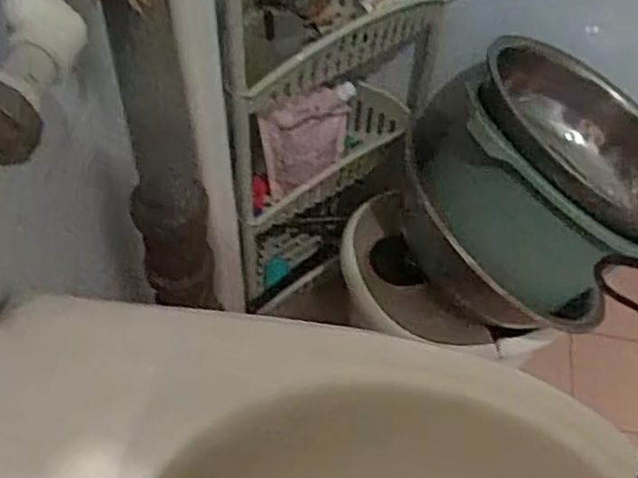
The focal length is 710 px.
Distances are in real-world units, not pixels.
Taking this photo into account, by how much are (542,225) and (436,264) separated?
285mm

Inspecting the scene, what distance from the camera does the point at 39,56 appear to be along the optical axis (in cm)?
37.0

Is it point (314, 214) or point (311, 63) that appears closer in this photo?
point (311, 63)

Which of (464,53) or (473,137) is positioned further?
(464,53)

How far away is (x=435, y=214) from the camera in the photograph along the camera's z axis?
3.135 ft

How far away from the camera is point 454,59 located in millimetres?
1225

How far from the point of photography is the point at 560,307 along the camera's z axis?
3.493 ft

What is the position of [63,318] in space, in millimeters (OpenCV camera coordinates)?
(-168, 53, 476)

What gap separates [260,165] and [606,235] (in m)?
0.556

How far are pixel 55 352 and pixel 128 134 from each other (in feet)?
0.744

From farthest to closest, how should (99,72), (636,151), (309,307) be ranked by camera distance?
(309,307)
(636,151)
(99,72)

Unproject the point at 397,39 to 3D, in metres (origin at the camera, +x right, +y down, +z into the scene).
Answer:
(0.124, -0.316, 1.125)

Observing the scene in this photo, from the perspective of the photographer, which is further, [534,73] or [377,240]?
[377,240]

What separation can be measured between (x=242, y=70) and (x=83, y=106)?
0.363m

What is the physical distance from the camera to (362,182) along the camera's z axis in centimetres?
137.5

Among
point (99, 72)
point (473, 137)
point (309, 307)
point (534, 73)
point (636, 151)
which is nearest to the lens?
point (99, 72)

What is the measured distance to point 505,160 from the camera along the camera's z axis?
0.932 m

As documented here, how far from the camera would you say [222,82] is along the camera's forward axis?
0.907 metres

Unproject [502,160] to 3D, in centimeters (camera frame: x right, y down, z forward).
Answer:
(24.2, -10.4, 93.3)

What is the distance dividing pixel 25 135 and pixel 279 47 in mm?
666

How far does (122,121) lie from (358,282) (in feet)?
2.127

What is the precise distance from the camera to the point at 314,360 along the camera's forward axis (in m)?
0.490

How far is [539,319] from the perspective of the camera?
107.6 centimetres
